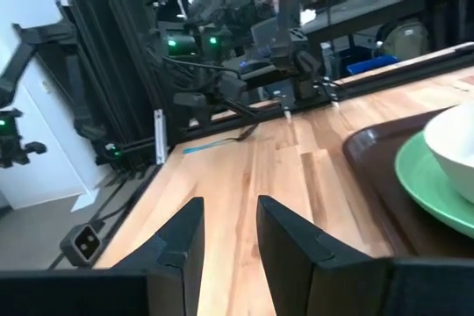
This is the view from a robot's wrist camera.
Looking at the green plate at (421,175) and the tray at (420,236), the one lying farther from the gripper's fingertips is the green plate.
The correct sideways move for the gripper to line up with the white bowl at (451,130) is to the right.
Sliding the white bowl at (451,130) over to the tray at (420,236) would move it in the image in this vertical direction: down.
